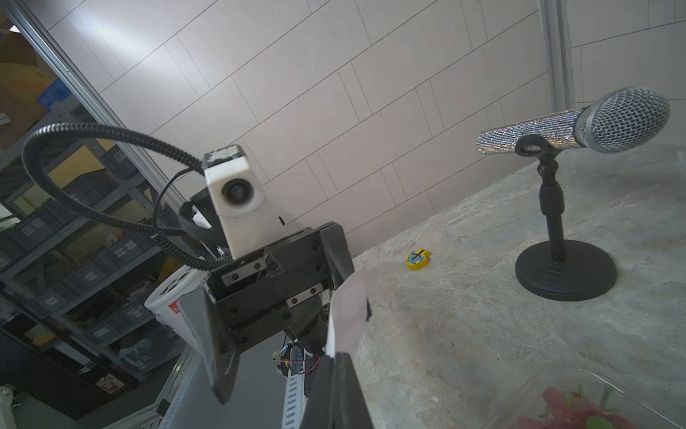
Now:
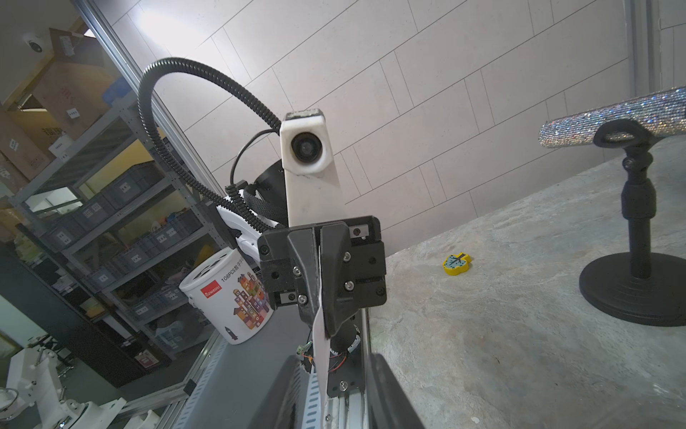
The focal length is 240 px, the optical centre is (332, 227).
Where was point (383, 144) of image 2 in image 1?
[346, 150]
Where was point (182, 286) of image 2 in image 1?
[148, 304]
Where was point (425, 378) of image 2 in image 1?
[392, 368]
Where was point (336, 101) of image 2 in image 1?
[298, 109]
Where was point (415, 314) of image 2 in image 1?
[382, 309]
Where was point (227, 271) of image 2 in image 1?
[195, 285]
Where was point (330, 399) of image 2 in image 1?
[307, 399]
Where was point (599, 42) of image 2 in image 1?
[524, 57]
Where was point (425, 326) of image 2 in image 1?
[391, 320]
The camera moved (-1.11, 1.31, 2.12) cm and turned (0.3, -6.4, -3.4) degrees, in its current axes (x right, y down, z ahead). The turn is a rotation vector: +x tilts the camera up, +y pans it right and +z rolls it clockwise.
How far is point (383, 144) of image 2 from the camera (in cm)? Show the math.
Same point in image 1: (346, 150)
Lens distortion: small
Corrected for the turn = (346, 150) rotated by (-0.3, 6.4, 3.4) degrees = (378, 152)
Shift in y = 152 - 144 = 8 px, too small to triangulate
Depth by eye: about 64.8 cm
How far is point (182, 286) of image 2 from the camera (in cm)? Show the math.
Same point in image 1: (148, 304)
Lens distortion: small
Corrected for the turn = (148, 304) rotated by (-0.3, 6.4, 3.4) degrees = (183, 290)
Shift in y = 290 - 286 = 4 px, too small to triangulate
Depth by eye: about 66.7 cm
